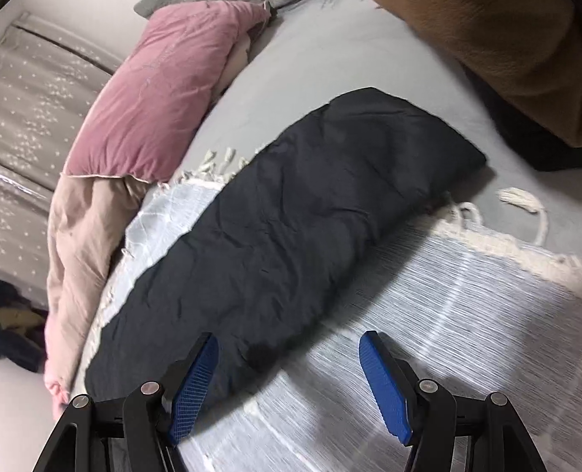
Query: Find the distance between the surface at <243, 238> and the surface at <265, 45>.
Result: 24.0 inches.
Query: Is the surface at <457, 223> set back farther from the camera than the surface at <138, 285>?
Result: Nope.
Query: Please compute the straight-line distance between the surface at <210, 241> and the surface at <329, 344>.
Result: 5.4 inches.
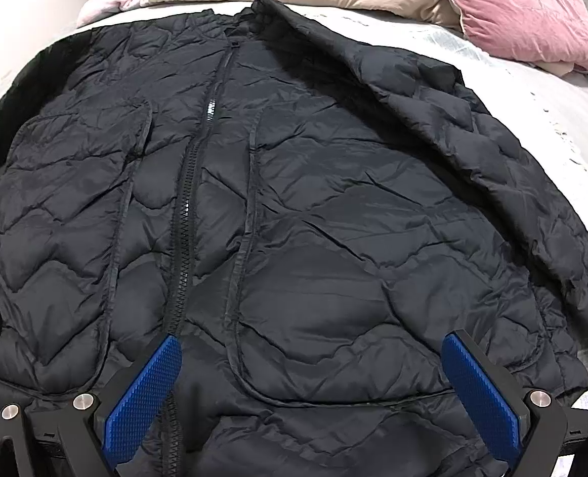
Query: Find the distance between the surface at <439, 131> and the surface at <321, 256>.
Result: 5.8 inches.
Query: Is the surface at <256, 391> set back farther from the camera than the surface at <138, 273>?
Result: Nope.
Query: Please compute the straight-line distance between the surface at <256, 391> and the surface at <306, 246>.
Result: 3.7 inches.
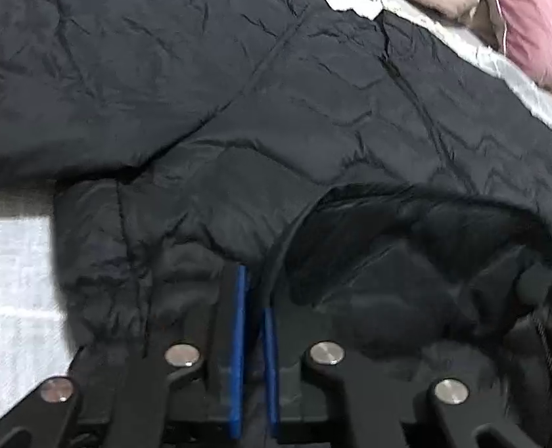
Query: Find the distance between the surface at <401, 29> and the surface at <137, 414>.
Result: 19.5 inches.
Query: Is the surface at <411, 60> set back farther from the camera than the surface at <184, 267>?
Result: Yep.
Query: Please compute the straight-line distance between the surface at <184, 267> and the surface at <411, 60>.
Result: 14.1 inches.
